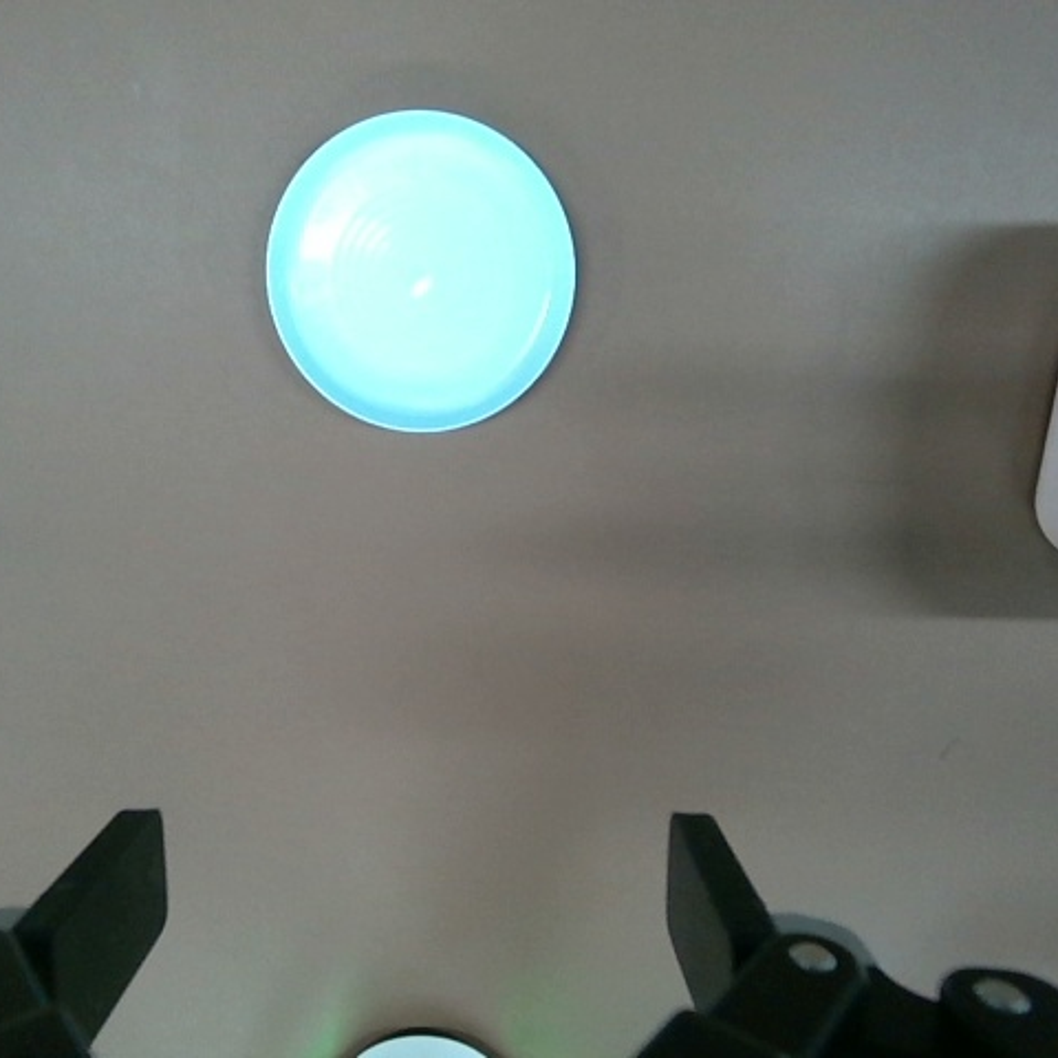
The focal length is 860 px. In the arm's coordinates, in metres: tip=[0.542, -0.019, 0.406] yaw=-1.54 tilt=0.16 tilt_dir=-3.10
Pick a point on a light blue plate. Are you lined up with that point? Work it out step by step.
Light blue plate: at (422, 252)
Spot straight below the gripper: (453, 480)
Error right in the picture ≈ -0.016 m
Error up in the picture ≈ 0.144 m
Picture right, in the arm's axes = (cos(yaw), sin(yaw)) = (cos(-1.54), sin(-1.54)) = (0.031, -1.000)
Picture up, in the arm's axes = (-sin(yaw), cos(yaw)) = (1.000, 0.031)
Move = error right * picture right + error up * picture up = -0.016 * (0.031, -1.000) + 0.144 * (1.000, 0.031) = (0.144, 0.020) m
Target = tip + move = (0.542, -0.019) + (0.144, 0.020) = (0.686, 0.001) m
Length of the move = sqrt(0.144^2 + 0.020^2) = 0.145 m
Lined up (within 0.02 m)? 0.145 >= 0.02, so no
